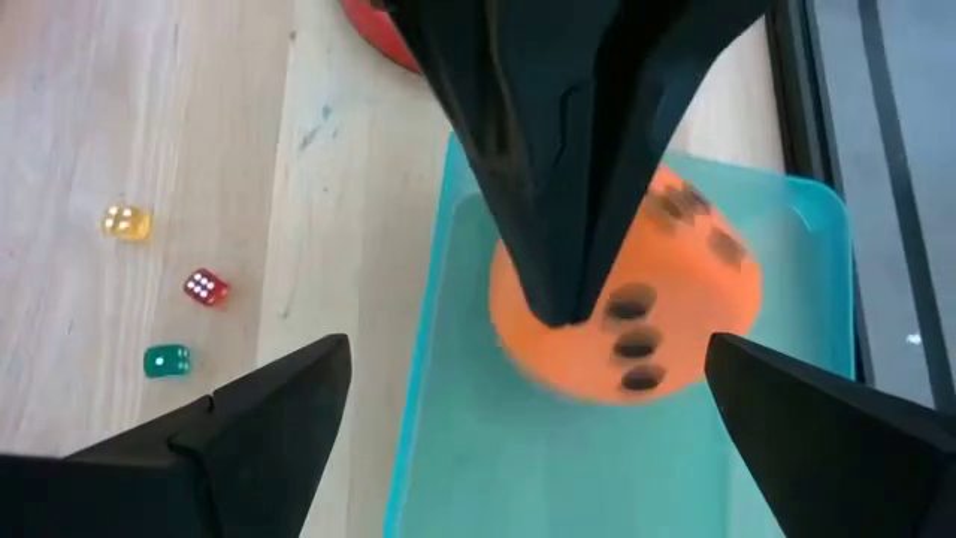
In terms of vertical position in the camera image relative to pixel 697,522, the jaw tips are further up.
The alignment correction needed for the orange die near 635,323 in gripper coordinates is 42 mm right and 20 mm down.
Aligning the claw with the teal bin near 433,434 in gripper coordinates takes 35 mm left and 103 mm down.
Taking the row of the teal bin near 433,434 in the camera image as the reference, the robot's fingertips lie above it.
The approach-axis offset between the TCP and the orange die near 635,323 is 54 mm.
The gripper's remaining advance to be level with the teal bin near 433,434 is 98 mm.
